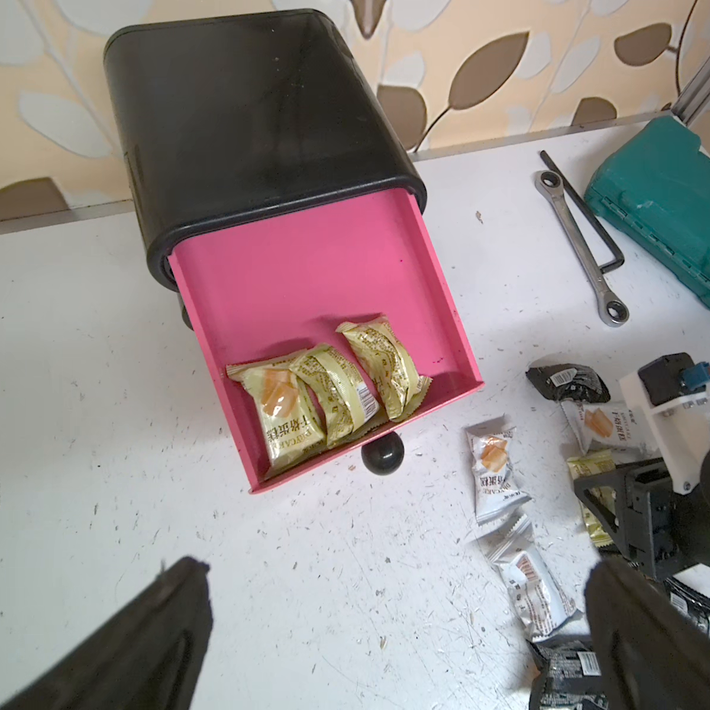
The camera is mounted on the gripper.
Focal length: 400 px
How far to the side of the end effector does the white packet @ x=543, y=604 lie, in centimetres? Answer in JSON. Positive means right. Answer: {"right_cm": 11.8}
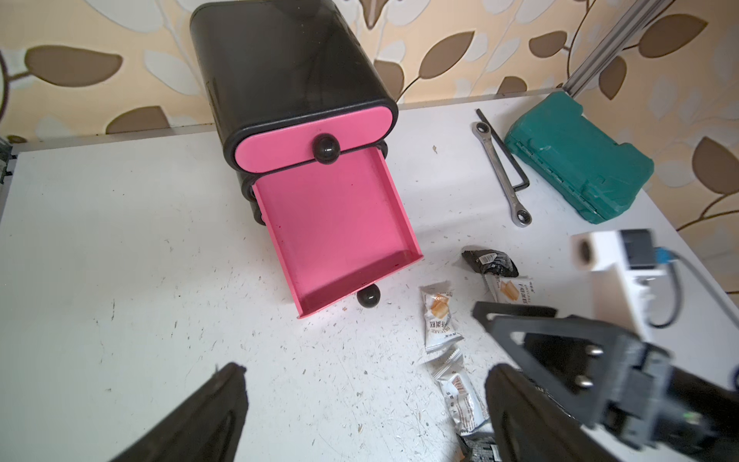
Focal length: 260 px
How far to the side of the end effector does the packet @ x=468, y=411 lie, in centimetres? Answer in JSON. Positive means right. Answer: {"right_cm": 12.3}
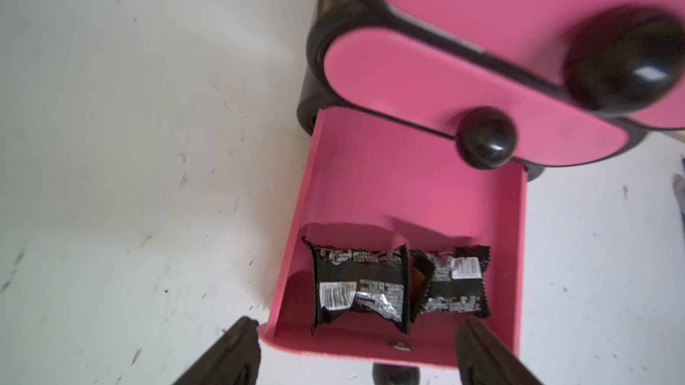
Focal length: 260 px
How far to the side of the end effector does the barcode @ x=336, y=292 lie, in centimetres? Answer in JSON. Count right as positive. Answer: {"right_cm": -1.4}
